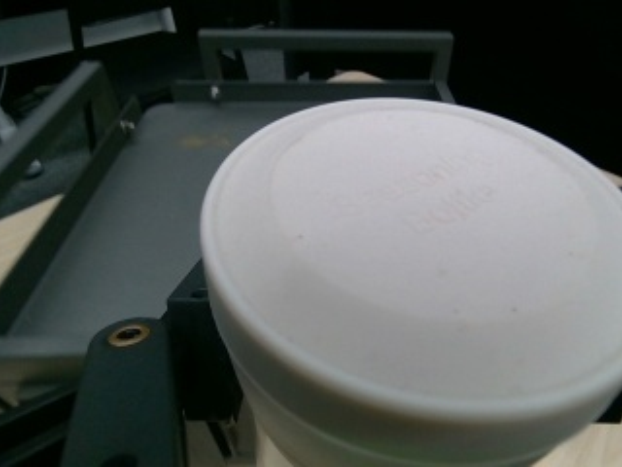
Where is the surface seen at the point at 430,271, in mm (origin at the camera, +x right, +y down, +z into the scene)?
(20, 6, 68)

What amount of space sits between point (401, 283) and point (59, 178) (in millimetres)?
2399

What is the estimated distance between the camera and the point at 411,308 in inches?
2.51

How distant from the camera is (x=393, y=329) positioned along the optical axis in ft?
0.202

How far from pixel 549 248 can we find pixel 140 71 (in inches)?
68.50

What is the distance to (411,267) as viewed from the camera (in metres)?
0.069

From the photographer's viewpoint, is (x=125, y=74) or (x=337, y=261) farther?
(x=125, y=74)

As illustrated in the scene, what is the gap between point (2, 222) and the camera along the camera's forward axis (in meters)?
0.465

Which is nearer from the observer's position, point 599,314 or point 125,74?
point 599,314

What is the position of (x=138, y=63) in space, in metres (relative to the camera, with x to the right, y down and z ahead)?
(-0.637, -0.636, 1.636)

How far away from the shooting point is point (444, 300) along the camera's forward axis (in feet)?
0.212

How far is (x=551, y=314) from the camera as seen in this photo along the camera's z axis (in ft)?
0.206

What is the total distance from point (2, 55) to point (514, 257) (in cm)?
309.9

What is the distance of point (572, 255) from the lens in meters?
0.070

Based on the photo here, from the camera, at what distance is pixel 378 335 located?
0.061 m

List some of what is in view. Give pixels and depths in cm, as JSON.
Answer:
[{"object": "white lid", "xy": [434, 263], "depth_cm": 6.9}]
